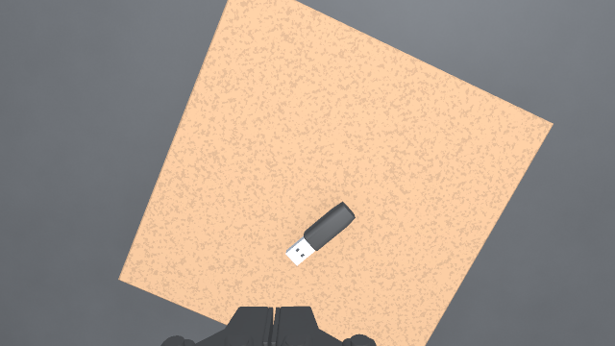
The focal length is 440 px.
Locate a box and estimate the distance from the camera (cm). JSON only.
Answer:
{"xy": [313, 148], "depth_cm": 20.5}

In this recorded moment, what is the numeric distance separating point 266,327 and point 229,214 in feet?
0.344

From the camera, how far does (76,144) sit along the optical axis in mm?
239

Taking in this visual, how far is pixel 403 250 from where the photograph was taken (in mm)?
215

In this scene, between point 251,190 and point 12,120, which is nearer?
point 251,190

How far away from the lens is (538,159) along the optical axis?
235 millimetres

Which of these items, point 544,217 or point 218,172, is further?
point 544,217

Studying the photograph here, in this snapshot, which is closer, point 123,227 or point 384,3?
point 384,3

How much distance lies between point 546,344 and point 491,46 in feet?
0.571

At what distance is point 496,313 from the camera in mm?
254

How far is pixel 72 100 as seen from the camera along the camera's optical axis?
0.234 m

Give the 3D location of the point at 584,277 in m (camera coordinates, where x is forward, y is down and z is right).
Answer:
(0.248, 0.059, 0.156)

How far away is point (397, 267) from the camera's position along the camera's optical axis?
21.7 centimetres

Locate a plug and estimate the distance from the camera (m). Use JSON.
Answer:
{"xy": [321, 233], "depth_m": 0.203}

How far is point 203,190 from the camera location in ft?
0.692

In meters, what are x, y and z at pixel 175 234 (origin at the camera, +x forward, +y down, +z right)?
(0.216, 0.030, -0.065)

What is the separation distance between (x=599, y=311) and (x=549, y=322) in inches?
1.12

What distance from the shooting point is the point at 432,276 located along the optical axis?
0.217 metres

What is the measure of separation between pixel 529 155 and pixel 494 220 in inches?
1.36
